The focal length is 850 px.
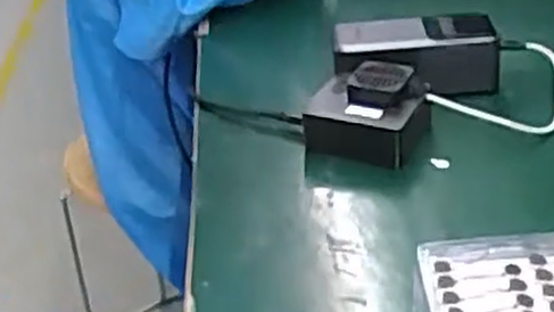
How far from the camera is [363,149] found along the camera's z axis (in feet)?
2.008

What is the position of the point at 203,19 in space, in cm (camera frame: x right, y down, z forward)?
(-7.6, -13.9, 87.0)

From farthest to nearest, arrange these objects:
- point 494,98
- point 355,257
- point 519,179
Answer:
point 494,98, point 519,179, point 355,257

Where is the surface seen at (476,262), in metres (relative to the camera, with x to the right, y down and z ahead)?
(0.106, 0.056, 0.455)

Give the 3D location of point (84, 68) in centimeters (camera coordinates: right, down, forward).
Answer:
(-26.7, -12.1, 118.9)

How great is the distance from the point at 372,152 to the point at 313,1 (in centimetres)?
33.0

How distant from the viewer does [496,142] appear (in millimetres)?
617

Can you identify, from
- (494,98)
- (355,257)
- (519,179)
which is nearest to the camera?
(355,257)

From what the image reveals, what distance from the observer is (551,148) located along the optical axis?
2.038 feet

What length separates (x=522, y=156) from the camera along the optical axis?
0.613 meters

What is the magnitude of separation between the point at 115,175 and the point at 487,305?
0.825 m

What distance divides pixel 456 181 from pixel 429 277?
15.5 centimetres

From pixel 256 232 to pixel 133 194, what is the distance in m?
0.640

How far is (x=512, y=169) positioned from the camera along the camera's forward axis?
0.603m

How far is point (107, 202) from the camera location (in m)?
1.185

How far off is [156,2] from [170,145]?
0.272m

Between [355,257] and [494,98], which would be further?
[494,98]

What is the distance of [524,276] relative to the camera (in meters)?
0.444

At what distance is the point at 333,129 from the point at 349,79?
4.3 centimetres

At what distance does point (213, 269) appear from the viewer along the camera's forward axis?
20.69 inches

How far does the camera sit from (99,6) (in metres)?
1.038

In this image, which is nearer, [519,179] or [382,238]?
[382,238]

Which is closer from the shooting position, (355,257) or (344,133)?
(355,257)
